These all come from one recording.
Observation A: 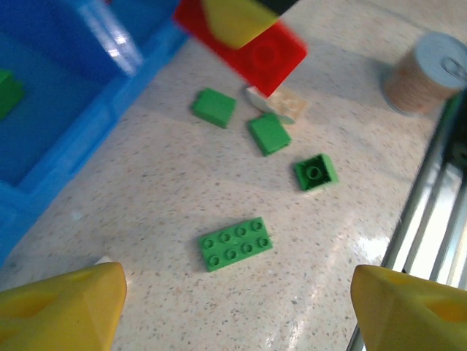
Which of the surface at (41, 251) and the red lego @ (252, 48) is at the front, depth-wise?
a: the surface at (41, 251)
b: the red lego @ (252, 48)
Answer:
b
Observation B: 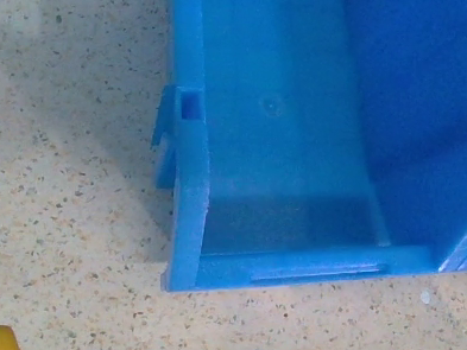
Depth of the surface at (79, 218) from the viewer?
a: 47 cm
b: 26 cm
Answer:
b
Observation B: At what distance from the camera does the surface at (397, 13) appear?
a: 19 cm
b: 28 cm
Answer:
b
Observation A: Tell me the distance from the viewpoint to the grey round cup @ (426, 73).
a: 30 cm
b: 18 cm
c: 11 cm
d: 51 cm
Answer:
a
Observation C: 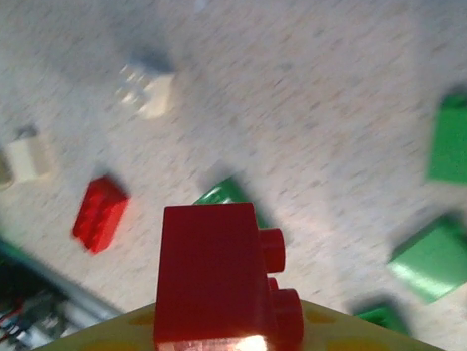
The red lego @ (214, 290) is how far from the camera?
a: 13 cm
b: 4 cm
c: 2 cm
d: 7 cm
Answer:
d
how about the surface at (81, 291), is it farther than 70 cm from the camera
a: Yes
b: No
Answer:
b
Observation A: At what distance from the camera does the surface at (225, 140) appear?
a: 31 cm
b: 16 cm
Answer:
a
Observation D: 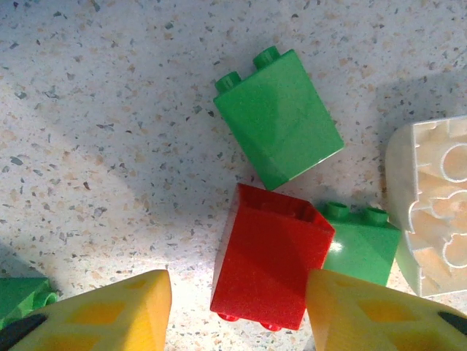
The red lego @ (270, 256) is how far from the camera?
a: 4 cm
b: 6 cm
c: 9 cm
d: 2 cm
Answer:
c
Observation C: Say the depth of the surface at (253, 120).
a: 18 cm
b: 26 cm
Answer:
b
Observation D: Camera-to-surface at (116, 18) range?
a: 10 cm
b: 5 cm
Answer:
a
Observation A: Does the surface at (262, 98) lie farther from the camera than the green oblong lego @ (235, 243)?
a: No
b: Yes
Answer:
b
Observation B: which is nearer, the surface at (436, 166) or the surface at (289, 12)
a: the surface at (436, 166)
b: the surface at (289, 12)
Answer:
a
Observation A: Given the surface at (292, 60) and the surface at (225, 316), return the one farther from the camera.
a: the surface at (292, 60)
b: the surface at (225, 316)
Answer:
b
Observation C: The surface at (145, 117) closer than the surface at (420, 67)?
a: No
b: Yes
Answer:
a
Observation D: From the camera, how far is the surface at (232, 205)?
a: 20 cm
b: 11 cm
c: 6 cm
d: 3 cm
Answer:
b
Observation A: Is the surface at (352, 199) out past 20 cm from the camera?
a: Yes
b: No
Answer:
a
